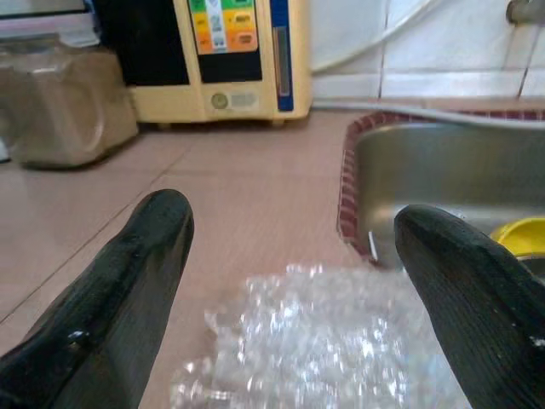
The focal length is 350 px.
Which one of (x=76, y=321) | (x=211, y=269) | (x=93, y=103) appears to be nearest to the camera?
(x=76, y=321)

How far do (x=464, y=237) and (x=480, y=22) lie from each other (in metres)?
0.500

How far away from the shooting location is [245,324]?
0.466 feet

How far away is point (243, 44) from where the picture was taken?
14.27 inches

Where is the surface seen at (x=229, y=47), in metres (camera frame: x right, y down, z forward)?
(-0.048, -0.167, 0.366)

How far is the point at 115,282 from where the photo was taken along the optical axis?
0.063 m

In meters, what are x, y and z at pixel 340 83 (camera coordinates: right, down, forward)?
(0.099, -0.183, 0.519)

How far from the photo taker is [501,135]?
42.5 centimetres

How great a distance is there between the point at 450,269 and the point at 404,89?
49.4cm

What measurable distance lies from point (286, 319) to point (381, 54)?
0.460 metres

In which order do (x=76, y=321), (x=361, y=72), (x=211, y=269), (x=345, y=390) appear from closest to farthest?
(x=76, y=321) → (x=345, y=390) → (x=211, y=269) → (x=361, y=72)

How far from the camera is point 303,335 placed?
0.136 metres

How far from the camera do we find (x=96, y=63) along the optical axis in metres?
0.350

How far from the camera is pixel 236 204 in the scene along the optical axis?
287mm

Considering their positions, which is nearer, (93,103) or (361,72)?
(93,103)

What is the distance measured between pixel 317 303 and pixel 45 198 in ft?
0.968

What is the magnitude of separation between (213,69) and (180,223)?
13.05 inches

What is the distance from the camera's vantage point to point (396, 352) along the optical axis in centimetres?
12.8

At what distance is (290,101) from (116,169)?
0.668ft

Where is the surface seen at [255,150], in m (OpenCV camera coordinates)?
(-0.021, -0.060, 0.381)

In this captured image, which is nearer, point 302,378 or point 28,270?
point 302,378

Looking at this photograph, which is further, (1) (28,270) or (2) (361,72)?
(2) (361,72)

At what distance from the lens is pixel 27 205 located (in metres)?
0.311
